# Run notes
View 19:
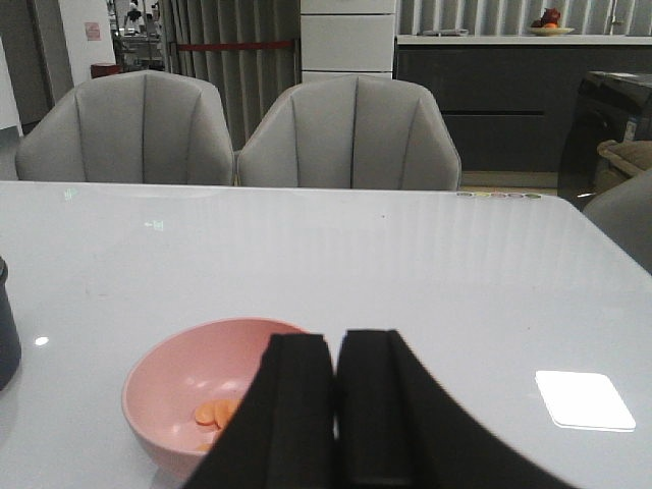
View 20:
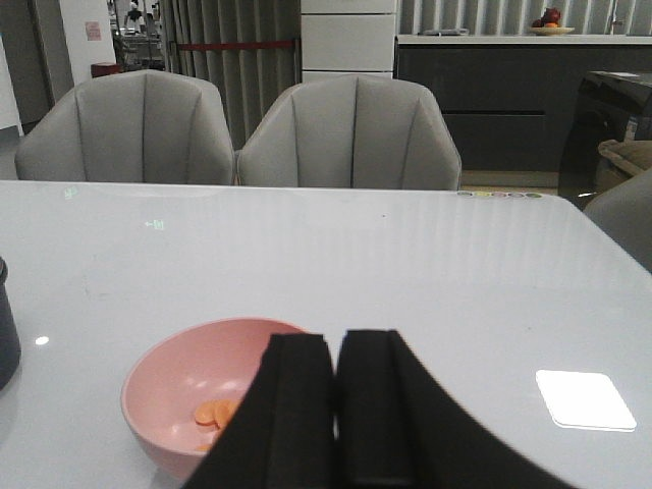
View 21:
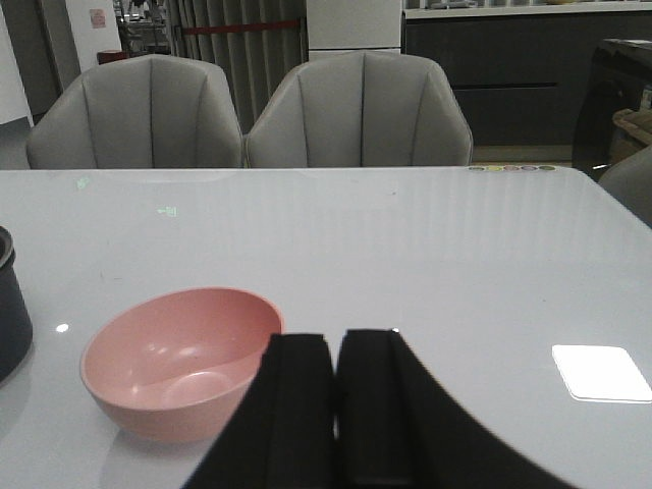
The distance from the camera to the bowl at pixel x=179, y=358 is 0.399 m.
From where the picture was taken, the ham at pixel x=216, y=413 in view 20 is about 0.379 m away.
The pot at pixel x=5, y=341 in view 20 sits 0.412 m from the camera.
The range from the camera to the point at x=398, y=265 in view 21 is 0.571 m.
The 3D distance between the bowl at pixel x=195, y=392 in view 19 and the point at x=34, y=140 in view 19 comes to 0.978 m.
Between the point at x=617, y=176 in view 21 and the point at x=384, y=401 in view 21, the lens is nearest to the point at x=384, y=401 in view 21.
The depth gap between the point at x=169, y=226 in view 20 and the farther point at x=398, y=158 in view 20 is 0.460 m.
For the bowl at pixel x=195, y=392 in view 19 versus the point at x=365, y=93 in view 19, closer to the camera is the bowl at pixel x=195, y=392 in view 19.
